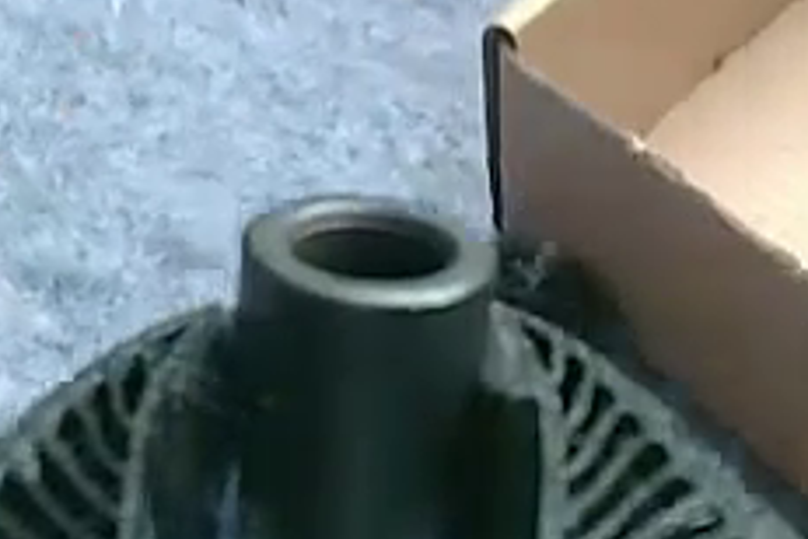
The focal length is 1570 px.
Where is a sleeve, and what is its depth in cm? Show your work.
Location: (348, 519)
Edges: (233, 453), (467, 468)
Size in the image = sqrt((467 - 233)**2 + (468 - 453)**2) = 234 px
Physical size ~ 1.7 cm
Distance = focal length * physical size / size in the image = 1570 * 1.7 / 234 = 11.4 cm
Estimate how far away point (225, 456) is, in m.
0.117
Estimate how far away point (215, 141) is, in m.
0.284
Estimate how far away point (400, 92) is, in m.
0.289
